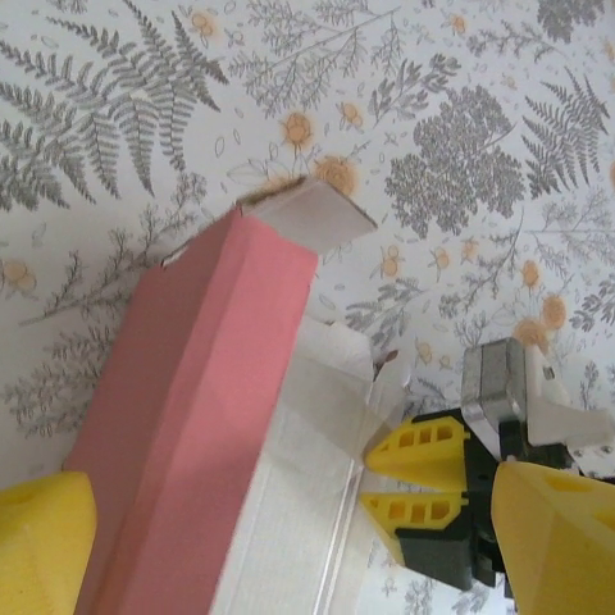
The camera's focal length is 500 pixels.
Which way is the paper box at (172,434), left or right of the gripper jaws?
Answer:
Left
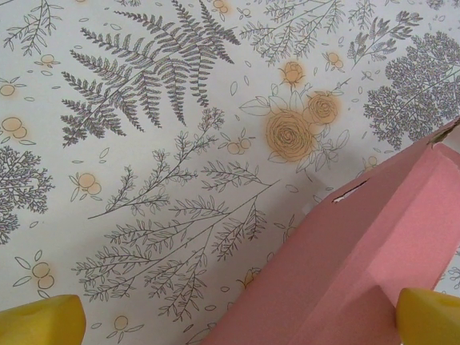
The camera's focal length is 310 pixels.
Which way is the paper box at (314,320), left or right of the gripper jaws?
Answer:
Right
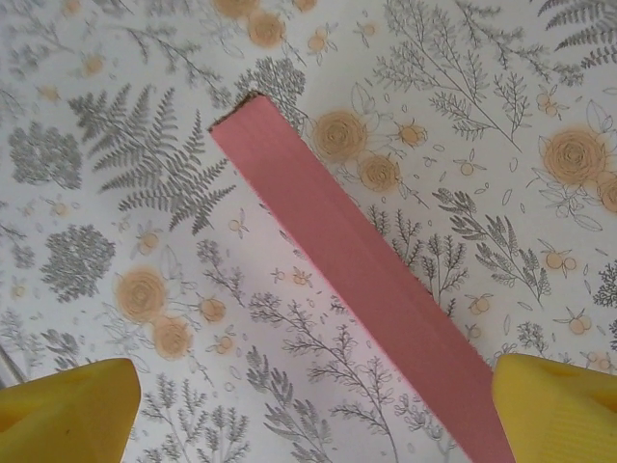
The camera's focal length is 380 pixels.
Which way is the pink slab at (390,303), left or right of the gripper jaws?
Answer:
Right
